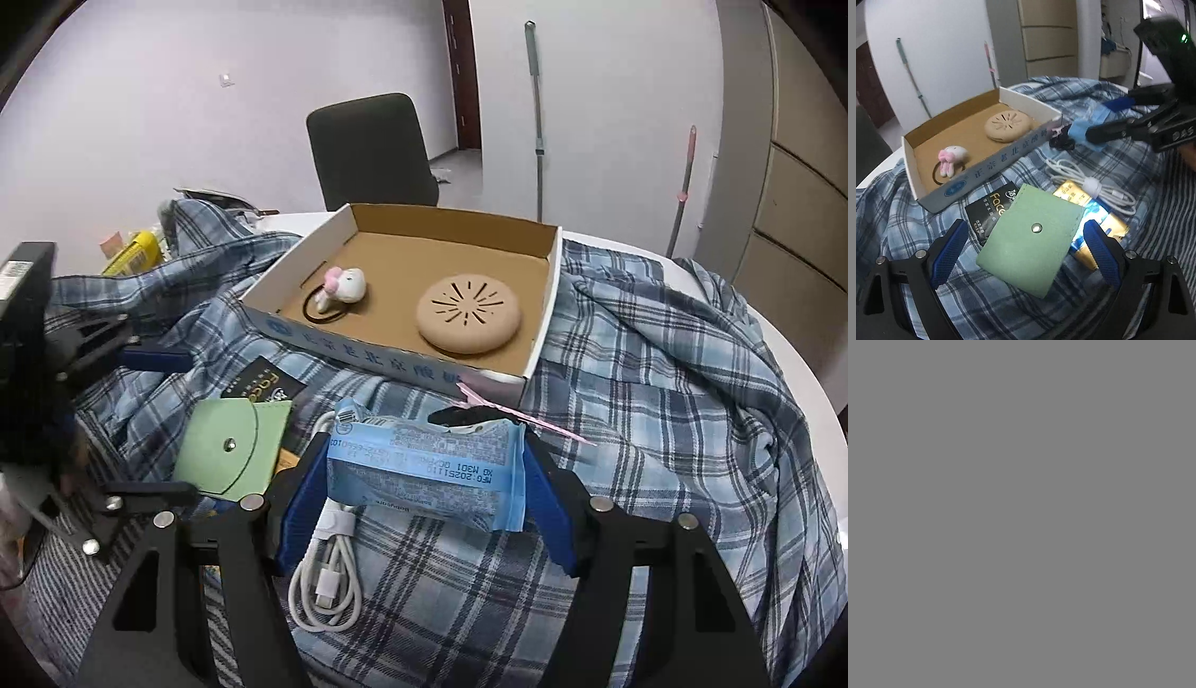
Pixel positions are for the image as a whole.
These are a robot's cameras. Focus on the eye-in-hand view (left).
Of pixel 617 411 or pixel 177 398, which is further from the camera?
pixel 177 398

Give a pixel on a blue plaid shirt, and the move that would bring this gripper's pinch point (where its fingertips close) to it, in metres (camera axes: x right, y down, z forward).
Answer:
(663,382), offset (0.182, -0.015, 0.068)

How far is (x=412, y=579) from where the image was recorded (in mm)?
136

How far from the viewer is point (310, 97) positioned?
5.172 feet

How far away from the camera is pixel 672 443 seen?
16.4 centimetres

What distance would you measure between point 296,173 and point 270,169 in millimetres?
227

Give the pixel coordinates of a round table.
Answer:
(793, 373)

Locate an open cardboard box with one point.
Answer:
[547,297]

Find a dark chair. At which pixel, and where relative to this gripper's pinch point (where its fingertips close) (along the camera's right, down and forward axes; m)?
(372,153), offset (-0.165, -0.683, 0.776)

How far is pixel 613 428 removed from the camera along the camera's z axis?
0.170m

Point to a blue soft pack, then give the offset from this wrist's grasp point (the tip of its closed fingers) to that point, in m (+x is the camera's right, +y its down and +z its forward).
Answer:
(425, 466), offset (0.000, 0.000, -0.027)

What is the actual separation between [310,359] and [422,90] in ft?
11.736

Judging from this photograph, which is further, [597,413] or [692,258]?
[692,258]

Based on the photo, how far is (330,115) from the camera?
770mm

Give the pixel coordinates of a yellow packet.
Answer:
[135,251]

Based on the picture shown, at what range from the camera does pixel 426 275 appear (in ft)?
0.993

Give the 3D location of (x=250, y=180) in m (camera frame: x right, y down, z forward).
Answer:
(-1.000, -1.017, 1.512)

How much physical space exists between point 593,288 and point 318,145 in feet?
3.262

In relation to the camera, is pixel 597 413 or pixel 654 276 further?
pixel 654 276

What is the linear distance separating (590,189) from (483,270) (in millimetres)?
1116

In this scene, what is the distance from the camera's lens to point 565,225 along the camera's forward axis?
121.0 cm

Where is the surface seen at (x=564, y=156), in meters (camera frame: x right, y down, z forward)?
(0.549, -0.763, 1.004)

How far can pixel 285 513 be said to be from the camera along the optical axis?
0.073 meters
